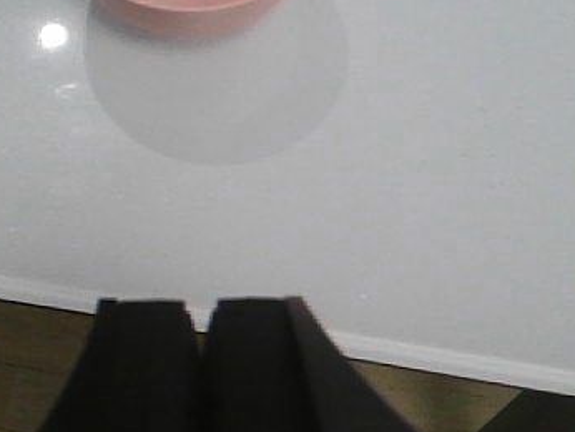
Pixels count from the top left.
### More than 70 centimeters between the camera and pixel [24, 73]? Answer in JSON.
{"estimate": false}

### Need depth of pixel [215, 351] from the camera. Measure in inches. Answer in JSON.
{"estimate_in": 4.0}

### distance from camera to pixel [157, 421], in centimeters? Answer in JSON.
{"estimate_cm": 8.4}

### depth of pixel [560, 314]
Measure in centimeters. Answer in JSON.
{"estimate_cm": 39.0}

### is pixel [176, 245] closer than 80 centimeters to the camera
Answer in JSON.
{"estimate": true}

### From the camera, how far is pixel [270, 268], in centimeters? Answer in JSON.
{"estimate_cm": 38.1}

